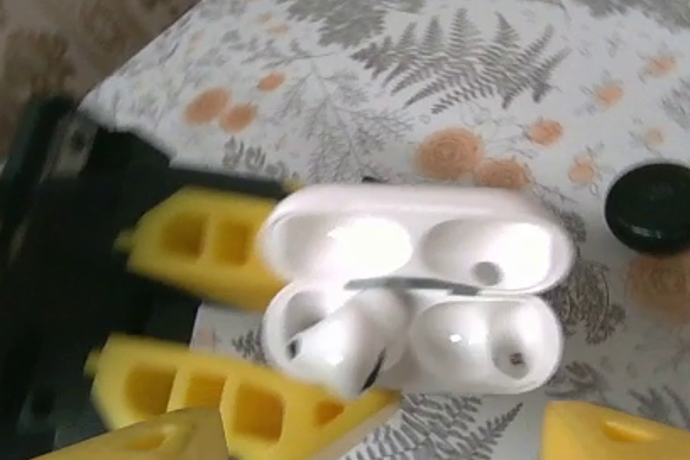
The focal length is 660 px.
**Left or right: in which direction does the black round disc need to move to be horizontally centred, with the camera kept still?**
Left.

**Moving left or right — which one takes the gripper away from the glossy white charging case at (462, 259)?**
Left.

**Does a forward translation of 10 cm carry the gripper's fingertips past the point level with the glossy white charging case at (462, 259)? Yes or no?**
Yes.

